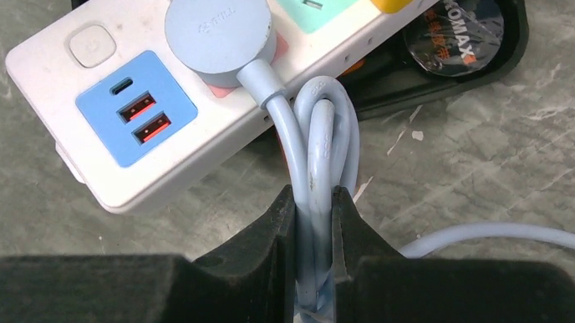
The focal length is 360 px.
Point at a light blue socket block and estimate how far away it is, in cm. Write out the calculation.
Location: (99, 104)
Edge pixels: (98, 135), (174, 80)
Apparent span = √((174 − 98)² + (135 − 80)²) = 94 px
Physical span ≈ 3.3 cm
Depth = focal length × physical span ÷ apparent span = 360 × 3.3 ÷ 94 = 12.6 cm
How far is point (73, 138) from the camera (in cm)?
12.7
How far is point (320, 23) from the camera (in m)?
0.134
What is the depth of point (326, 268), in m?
0.124
